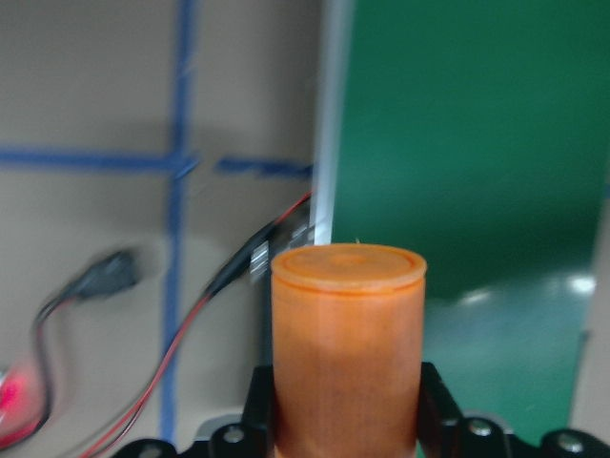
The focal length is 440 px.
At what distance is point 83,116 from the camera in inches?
9.44

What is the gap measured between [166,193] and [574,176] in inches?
8.57

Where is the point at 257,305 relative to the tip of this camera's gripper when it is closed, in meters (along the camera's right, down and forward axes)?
(-0.044, -0.010, 0.117)

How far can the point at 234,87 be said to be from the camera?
0.25 metres

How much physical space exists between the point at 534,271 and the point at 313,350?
0.15 metres

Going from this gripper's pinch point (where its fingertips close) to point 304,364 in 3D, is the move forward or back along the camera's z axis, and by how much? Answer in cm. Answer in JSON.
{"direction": "back", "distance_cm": 3.2}

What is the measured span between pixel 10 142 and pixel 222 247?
0.13m

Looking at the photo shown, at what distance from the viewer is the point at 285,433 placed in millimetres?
135

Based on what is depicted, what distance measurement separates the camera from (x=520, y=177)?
0.22 metres

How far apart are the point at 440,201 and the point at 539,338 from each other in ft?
0.31

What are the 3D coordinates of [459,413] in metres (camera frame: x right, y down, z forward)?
(0.041, 0.050, 0.120)

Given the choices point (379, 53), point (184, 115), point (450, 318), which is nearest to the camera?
point (379, 53)

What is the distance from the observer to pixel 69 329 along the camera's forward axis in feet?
0.84

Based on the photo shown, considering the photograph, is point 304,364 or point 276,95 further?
point 276,95

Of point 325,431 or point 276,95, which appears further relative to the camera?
point 276,95

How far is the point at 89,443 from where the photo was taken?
27.0 centimetres

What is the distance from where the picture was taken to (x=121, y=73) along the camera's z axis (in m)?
0.24

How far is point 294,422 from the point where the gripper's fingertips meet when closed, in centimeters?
3.2

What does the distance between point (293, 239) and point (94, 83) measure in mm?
136

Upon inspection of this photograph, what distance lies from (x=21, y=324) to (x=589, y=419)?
408 mm

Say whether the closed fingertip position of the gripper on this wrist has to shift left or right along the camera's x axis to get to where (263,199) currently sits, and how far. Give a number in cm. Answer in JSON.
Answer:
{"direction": "left", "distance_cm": 3.9}

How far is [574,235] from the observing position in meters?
0.23

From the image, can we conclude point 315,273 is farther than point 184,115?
No

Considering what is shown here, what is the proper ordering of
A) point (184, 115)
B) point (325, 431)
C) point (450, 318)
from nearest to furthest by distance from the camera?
point (325, 431) → point (450, 318) → point (184, 115)

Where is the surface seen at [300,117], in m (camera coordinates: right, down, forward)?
(-0.004, -0.067, 0.263)

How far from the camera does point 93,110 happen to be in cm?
24.0

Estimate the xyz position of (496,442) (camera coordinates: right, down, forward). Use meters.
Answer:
(0.045, 0.050, 0.105)
